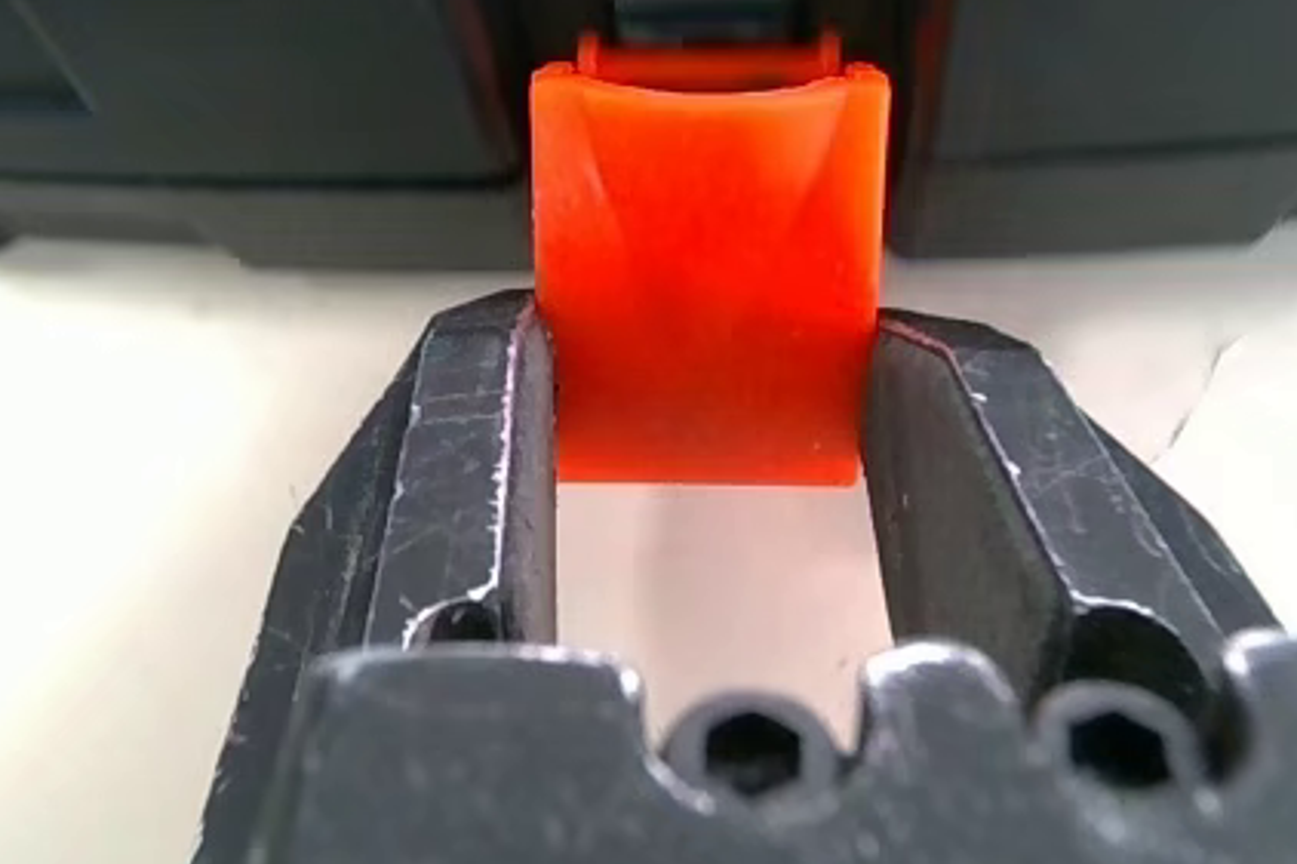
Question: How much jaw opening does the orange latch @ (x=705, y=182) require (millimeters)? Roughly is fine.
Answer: 28 millimeters

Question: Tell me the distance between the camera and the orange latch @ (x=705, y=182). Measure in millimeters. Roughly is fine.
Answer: 95 millimeters

